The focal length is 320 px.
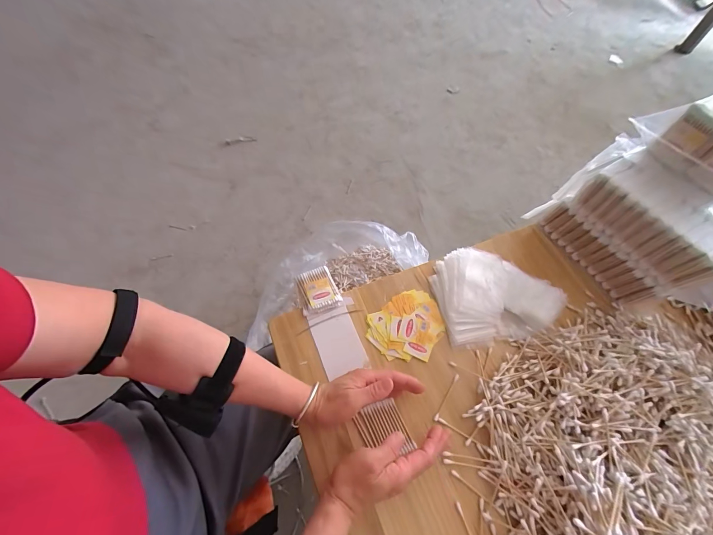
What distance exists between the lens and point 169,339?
296 millimetres

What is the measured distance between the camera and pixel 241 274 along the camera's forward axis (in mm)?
1056

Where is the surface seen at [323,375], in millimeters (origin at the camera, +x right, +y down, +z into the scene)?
(-46, 148, 431)

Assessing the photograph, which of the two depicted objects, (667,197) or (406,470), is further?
(667,197)

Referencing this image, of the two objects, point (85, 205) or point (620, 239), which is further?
point (85, 205)

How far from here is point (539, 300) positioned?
0.462 meters

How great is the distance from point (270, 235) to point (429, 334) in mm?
829

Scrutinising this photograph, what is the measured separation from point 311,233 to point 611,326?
84.0cm

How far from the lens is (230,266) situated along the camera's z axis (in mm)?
1079

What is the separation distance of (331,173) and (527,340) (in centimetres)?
108.8

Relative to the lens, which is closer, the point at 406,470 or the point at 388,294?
the point at 406,470

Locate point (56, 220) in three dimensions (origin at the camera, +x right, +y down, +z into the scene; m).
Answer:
(-1.162, -0.182, 1.211)

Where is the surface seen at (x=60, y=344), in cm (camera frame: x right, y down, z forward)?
(-22.7, 5.9, 23.9)

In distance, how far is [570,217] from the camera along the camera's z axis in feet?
1.675

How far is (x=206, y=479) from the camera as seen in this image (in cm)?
35.6

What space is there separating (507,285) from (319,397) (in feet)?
1.061

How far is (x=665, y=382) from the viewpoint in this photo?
0.388 metres

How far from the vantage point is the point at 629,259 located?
0.459m

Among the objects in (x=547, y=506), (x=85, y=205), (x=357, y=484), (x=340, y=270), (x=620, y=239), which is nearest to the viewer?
(x=357, y=484)

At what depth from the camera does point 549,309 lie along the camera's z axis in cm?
45.0

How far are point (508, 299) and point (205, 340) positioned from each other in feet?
1.337

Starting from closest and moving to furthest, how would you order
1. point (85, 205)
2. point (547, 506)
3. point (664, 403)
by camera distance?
point (547, 506) → point (664, 403) → point (85, 205)

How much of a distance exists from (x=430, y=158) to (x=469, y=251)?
114.3 centimetres
